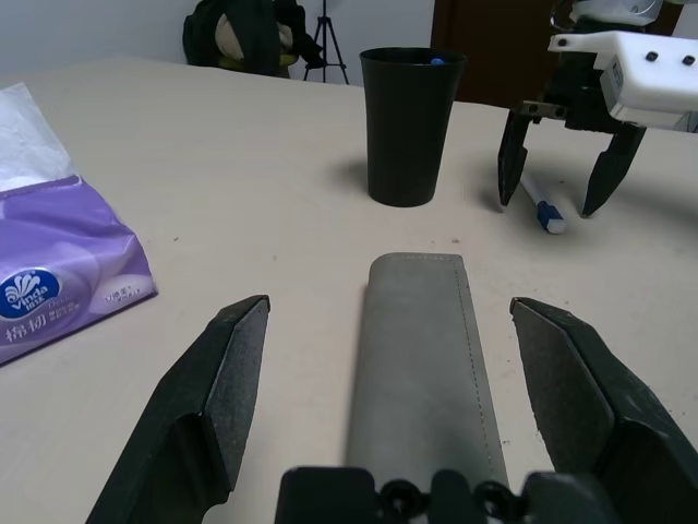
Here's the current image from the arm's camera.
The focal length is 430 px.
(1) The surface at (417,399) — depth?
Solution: The camera is 6.8 in from the surface at (417,399).
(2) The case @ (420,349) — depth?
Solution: The camera is 7.6 in from the case @ (420,349).
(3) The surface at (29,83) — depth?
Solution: The camera is 29.9 in from the surface at (29,83).
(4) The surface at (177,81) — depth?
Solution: The camera is 30.7 in from the surface at (177,81).
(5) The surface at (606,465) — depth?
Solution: The camera is 3.0 in from the surface at (606,465).
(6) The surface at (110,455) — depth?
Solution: The camera is 7.1 in from the surface at (110,455).
